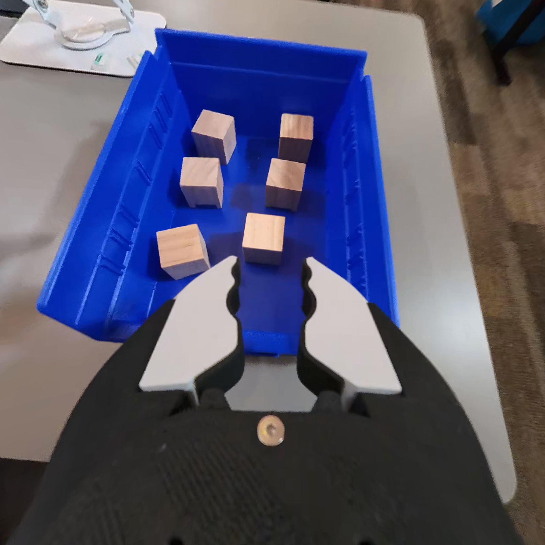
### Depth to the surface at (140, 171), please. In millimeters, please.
Approx. 206mm

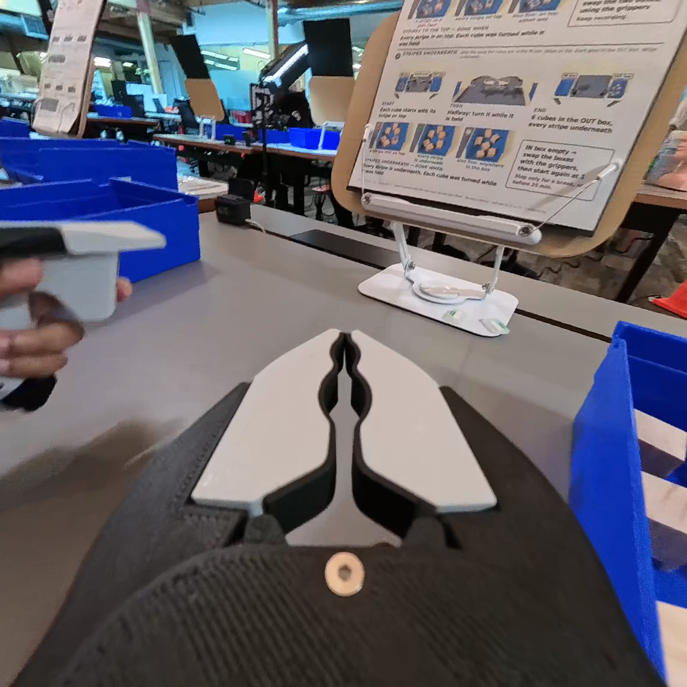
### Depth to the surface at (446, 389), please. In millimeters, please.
Approx. 95mm

